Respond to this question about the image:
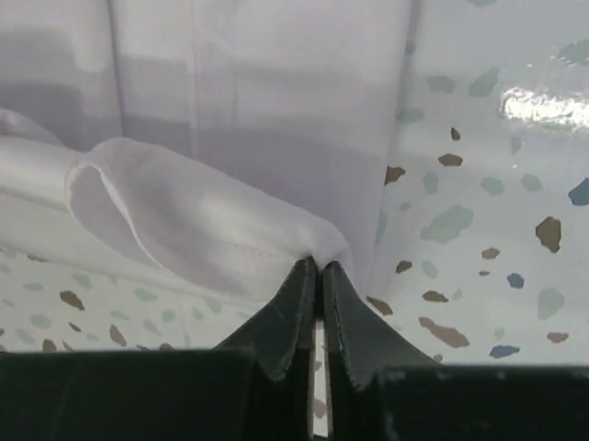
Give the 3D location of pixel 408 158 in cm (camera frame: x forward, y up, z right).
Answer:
(21.5, 2.8, 5.2)

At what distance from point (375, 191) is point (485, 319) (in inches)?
3.76

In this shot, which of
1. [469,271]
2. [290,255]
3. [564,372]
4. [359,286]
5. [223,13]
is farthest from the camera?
[359,286]

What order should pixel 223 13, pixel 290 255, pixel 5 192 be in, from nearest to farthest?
pixel 290 255 < pixel 5 192 < pixel 223 13

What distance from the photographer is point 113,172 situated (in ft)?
0.512

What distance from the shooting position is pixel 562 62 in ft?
0.576

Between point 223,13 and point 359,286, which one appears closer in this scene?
point 223,13

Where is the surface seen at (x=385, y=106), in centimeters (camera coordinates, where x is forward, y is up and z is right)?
(20.3, 4.9, 3.9)

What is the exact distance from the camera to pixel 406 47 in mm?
191

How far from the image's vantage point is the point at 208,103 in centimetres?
22.9

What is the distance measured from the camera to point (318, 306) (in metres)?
0.121

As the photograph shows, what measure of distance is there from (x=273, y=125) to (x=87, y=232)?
0.309ft

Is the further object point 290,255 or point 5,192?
point 5,192

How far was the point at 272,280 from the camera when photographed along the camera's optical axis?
6.61 inches

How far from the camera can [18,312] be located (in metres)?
0.370

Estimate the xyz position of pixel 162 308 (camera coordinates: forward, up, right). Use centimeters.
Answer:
(32.0, -5.8, -8.7)

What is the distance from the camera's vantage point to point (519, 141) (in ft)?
0.644

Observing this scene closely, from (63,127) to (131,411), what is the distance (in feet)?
0.845

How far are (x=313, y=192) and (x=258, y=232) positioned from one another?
0.085 m

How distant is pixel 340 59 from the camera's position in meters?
0.199

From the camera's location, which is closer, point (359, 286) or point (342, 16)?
point (342, 16)

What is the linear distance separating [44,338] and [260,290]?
0.282m

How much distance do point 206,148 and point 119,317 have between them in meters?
0.161
